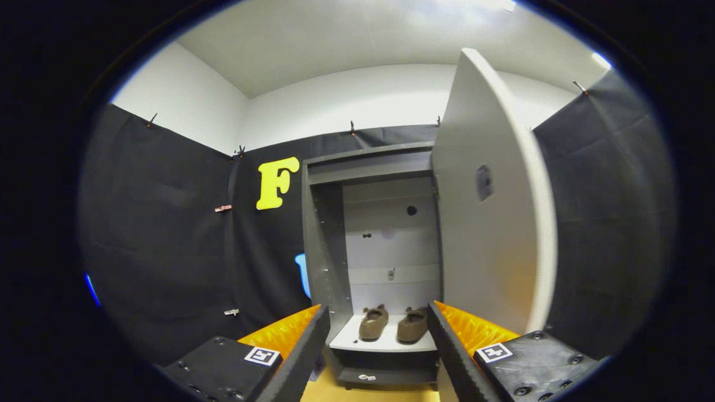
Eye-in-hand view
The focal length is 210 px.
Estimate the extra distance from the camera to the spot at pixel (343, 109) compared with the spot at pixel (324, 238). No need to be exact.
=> around 0.54 m
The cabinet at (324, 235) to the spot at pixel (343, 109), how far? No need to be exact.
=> around 0.92 m
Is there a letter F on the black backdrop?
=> Yes, a yellow one.
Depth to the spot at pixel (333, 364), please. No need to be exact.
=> around 0.42 m
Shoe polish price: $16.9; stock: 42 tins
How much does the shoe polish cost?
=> The shoe polish costs $16.9.
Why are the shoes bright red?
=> They aren't red; they're brown.
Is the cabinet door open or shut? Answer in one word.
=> Open
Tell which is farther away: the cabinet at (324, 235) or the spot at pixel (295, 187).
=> the spot at pixel (295, 187)
